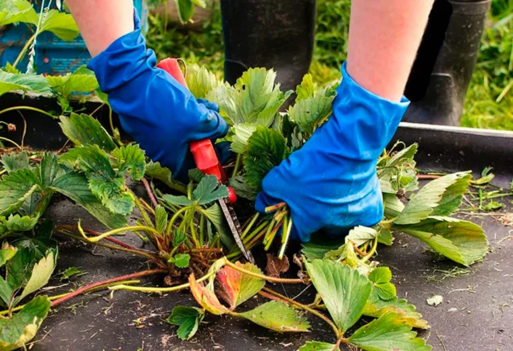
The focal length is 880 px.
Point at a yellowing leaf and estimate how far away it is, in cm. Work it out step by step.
Position in the image: (277, 317)
Opposite edges: (237, 313), (309, 324)
Apparent size = sqrt((309 - 237)^2 + (324 - 313)^2) = 73 px
Real size: about 6.2 cm
Distance = focal length * real size / apparent size = 880 * 6.2 / 73 = 74.7 cm
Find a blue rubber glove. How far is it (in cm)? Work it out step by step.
Position in the image: (336, 166)
Opposite edges: (291, 237), (379, 97)
Apparent size = sqrt((379 - 291)^2 + (237 - 97)^2) = 165 px
Real size: about 15.4 cm
Distance = focal length * real size / apparent size = 880 * 15.4 / 165 = 82.1 cm
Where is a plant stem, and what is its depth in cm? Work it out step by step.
Position in the image: (105, 283)
Opposite edges: (52, 302), (166, 271)
Apparent size = sqrt((166 - 52)^2 + (302 - 271)^2) = 118 px
Real size: about 10.4 cm
Distance = focal length * real size / apparent size = 880 * 10.4 / 118 = 77.6 cm
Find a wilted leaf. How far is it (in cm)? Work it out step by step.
Position in the image: (451, 237)
Opposite edges: (393, 226), (487, 249)
Apparent size = sqrt((487 - 393)^2 + (249 - 226)^2) = 97 px
Real size: about 9.4 cm
Distance = focal length * real size / apparent size = 880 * 9.4 / 97 = 85.3 cm
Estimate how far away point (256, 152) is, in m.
0.84
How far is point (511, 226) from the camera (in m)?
0.94
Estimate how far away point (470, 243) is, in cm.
86.4
